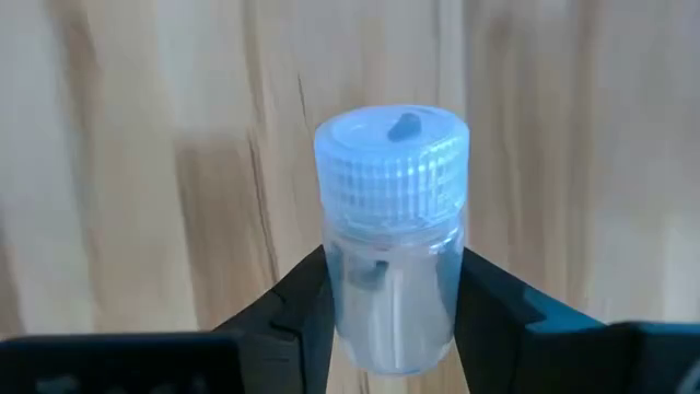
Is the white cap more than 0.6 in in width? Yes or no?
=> yes
